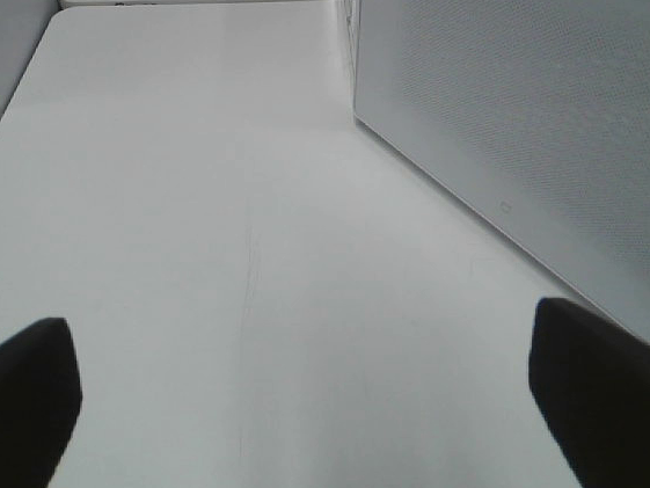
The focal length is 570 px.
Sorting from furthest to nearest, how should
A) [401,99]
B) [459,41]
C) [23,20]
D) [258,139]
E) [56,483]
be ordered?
1. [23,20]
2. [258,139]
3. [401,99]
4. [459,41]
5. [56,483]

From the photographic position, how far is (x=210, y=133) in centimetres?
52.9

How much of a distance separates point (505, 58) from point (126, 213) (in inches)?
12.34

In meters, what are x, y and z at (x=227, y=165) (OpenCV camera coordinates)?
(-0.087, -0.070, 0.505)

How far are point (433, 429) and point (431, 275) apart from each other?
114mm

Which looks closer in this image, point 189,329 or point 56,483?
point 56,483

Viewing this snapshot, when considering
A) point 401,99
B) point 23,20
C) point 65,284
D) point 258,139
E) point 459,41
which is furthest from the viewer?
point 23,20

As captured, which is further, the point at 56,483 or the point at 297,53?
the point at 297,53

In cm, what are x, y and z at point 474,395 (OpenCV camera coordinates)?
(9.5, 9.7, 37.8)

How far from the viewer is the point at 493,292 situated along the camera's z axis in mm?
425

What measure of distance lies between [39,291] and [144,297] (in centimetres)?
7.9

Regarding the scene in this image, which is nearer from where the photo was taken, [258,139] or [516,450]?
[516,450]

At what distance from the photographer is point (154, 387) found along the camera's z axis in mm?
380

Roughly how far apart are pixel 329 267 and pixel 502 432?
6.33 inches

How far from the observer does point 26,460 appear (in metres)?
0.101

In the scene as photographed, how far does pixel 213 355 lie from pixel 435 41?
268 millimetres

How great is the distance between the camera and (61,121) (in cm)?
54.2

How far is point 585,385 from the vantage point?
0.105 m

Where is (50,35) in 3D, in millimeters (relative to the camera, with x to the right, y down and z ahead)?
(-310, -236, 630)

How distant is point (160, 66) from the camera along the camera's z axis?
0.593 m

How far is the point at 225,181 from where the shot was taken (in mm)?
492

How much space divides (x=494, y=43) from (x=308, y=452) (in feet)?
0.914

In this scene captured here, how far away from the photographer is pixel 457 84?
0.406 meters
